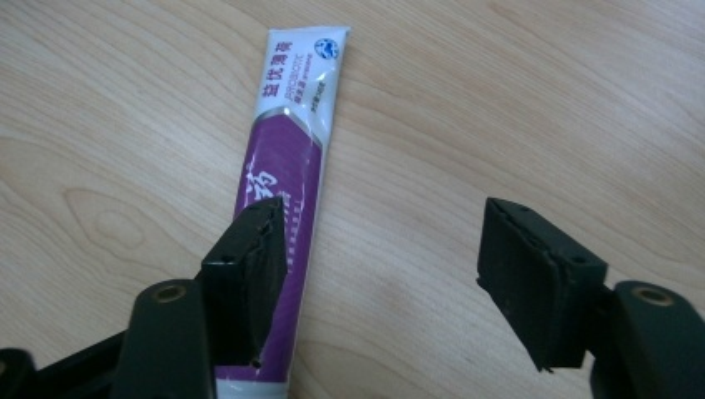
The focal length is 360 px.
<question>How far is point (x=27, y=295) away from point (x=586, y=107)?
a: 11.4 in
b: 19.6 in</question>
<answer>a</answer>
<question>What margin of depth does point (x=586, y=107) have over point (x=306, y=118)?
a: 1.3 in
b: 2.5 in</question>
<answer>a</answer>
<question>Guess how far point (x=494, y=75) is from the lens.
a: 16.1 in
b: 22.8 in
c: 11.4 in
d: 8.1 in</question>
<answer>d</answer>
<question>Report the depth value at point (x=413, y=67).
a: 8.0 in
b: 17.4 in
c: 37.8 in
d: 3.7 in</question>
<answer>a</answer>
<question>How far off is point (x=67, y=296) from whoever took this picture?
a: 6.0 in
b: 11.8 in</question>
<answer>a</answer>
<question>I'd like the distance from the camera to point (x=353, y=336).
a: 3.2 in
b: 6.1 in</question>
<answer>b</answer>
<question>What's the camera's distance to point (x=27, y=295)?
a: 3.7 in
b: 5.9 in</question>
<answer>b</answer>
